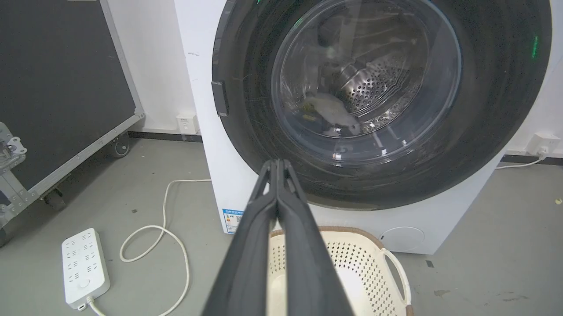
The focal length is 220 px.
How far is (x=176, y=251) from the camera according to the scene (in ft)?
2.13

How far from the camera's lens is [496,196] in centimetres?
80.1

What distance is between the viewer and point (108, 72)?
895 millimetres

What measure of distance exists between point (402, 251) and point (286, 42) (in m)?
0.62

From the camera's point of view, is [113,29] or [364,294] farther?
[113,29]

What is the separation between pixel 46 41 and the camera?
637 mm

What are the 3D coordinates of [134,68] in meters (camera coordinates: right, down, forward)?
(-0.692, -0.404, 1.003)

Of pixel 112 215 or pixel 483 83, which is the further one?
pixel 112 215

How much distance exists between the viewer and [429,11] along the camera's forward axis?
0.30 m

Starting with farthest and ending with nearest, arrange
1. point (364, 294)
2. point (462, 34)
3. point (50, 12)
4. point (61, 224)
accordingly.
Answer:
point (61, 224), point (50, 12), point (364, 294), point (462, 34)

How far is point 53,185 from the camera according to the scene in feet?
2.41

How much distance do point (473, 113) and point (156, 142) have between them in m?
1.34

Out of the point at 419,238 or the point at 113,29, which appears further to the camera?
the point at 113,29

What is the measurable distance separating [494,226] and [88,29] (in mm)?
1628

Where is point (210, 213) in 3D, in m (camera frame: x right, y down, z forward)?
(-0.245, 0.218, 0.767)

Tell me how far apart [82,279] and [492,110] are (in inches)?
38.23

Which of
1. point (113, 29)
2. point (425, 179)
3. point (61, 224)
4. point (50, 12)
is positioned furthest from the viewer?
point (113, 29)

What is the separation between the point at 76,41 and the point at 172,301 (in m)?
0.94

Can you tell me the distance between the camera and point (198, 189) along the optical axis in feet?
2.87

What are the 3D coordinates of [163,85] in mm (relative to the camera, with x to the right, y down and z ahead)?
(-563, -330, 1032)

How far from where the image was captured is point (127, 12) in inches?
33.94

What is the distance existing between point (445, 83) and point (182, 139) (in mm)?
1192

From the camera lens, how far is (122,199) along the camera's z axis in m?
0.84
